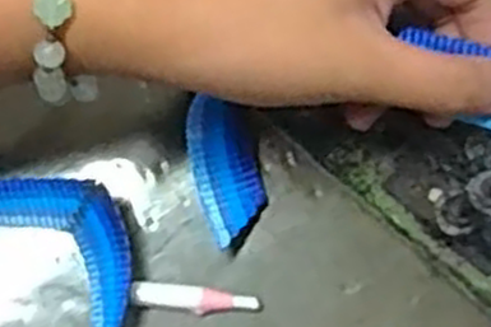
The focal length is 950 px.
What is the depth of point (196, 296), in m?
0.340
